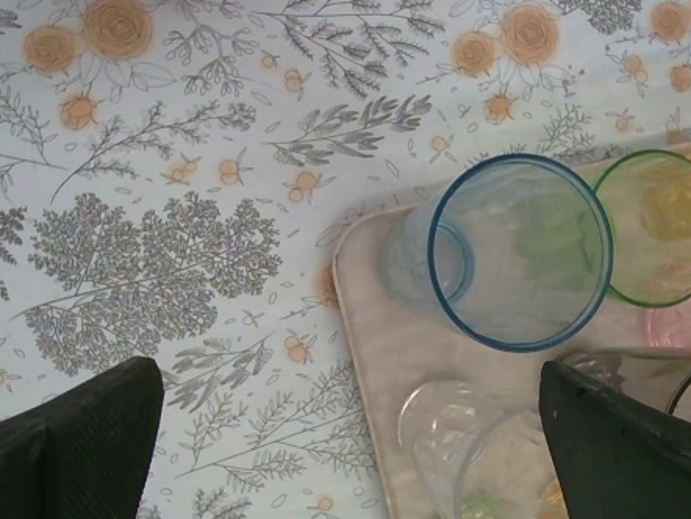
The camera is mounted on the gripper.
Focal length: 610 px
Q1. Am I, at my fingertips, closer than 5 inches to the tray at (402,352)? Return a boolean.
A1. False

